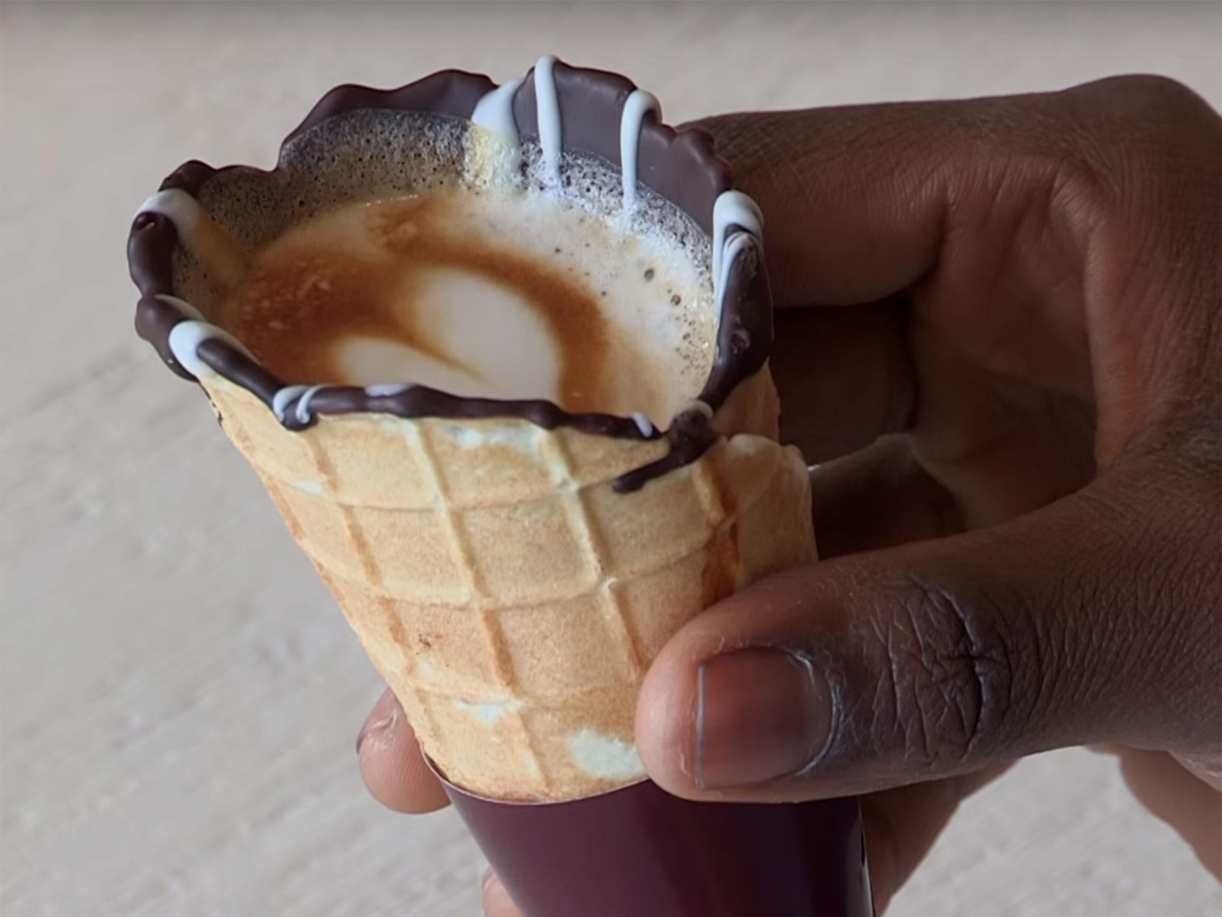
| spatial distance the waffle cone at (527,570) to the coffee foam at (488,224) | 5 centimetres |
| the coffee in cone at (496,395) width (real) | 6 centimetres |
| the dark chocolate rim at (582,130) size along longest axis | 6 centimetres |
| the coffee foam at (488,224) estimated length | 6 centimetres |
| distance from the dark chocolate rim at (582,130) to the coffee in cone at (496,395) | 3 centimetres |
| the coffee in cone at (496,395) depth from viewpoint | 25 centimetres |
